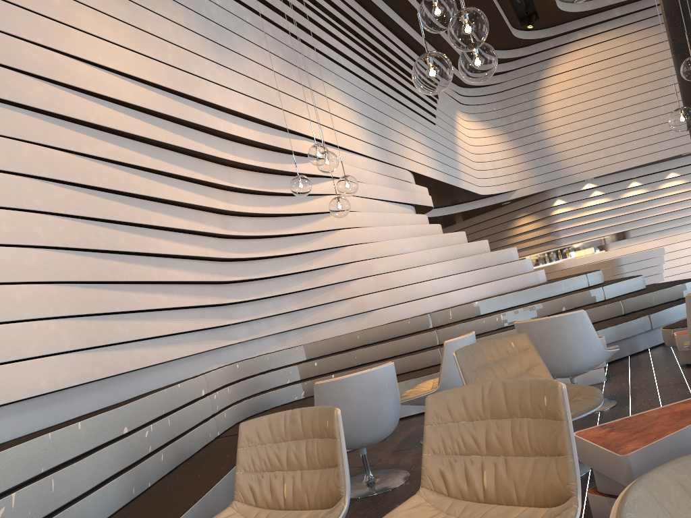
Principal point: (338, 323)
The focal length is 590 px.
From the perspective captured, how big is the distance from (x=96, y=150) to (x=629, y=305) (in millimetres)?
5690

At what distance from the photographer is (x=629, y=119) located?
41.1 ft

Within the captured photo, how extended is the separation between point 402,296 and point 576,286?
2.24 meters

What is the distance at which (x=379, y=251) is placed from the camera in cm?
651

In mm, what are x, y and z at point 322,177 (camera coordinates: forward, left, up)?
(6122, 162, 1499)

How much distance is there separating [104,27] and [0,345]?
212cm

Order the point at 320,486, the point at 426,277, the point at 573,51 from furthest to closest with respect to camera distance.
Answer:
the point at 573,51 > the point at 426,277 > the point at 320,486

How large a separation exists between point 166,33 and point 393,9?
19.5 ft

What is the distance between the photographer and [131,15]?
3834 millimetres

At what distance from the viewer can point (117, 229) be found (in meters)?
3.61

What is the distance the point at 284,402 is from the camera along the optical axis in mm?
5869

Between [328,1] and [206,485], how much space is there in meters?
6.26

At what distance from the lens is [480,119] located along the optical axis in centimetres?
1298

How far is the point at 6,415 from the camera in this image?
108 inches

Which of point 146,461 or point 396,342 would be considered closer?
point 146,461

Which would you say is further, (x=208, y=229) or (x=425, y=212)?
(x=425, y=212)

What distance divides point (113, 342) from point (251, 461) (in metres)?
1.34

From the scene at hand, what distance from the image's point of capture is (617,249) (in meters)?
13.8

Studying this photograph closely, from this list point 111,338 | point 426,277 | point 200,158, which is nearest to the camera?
point 111,338

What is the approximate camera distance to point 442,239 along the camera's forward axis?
735 centimetres

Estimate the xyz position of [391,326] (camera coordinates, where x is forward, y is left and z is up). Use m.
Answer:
(6.32, -0.56, -0.04)

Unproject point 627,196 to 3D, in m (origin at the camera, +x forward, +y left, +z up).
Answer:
(13.31, -6.47, 2.84)

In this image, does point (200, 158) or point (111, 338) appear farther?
point (200, 158)
